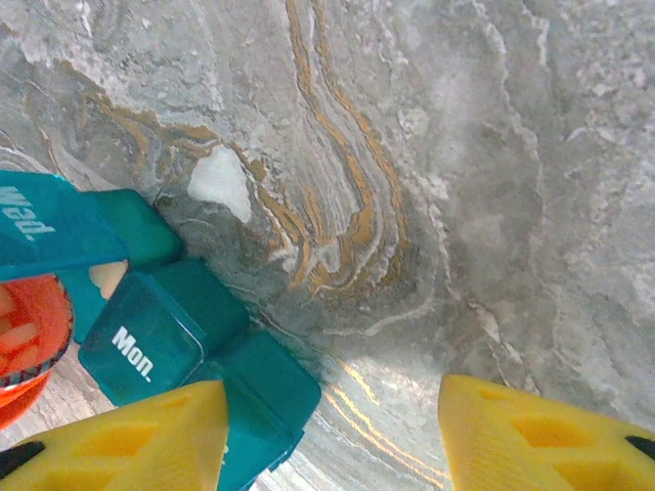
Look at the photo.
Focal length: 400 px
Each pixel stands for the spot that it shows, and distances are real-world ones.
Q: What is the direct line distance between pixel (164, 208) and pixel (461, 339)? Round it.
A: 4 inches
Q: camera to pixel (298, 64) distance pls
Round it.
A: 4 inches
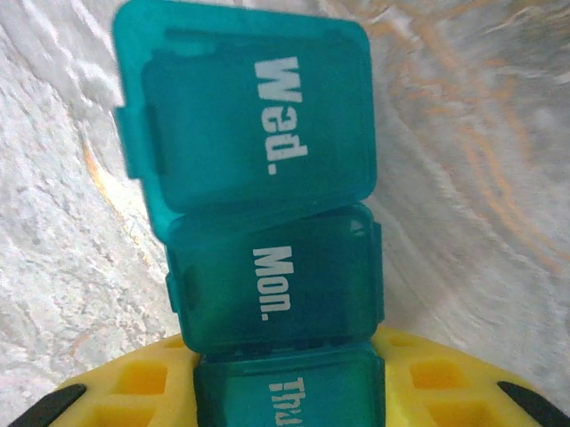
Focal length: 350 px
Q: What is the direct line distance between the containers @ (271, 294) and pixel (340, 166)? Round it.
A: 1 inch
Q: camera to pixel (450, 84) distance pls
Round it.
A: 3 inches
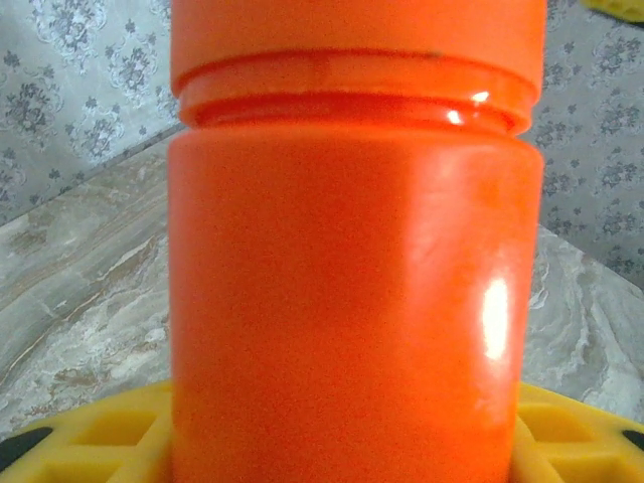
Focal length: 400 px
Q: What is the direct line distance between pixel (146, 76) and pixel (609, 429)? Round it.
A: 20 inches
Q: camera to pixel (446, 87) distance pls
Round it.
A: 2 inches
